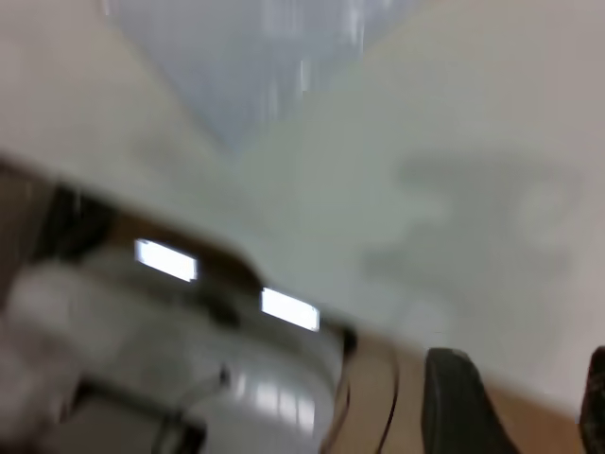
Q: Find the depth of the spot at [254, 57]. A rough figure will do.
A: roughly 493 millimeters
Q: How far off is the spot at pixel [161, 65] from the spot at [254, 57]? A rough figure will do.
A: roughly 84 millimeters
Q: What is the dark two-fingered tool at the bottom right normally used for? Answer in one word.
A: Gripping
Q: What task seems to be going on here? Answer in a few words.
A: Unclear; gripper over a table
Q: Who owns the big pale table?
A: I can't tell from the photo who owns the table.
